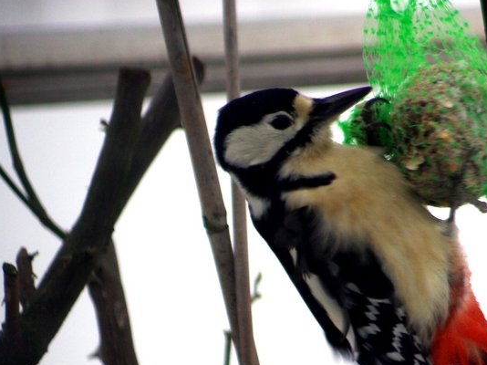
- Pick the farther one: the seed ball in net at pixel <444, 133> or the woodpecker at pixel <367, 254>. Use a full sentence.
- Of the seed ball in net at pixel <444, 133> and the woodpecker at pixel <367, 254>, the one with the larger depth is the woodpecker.
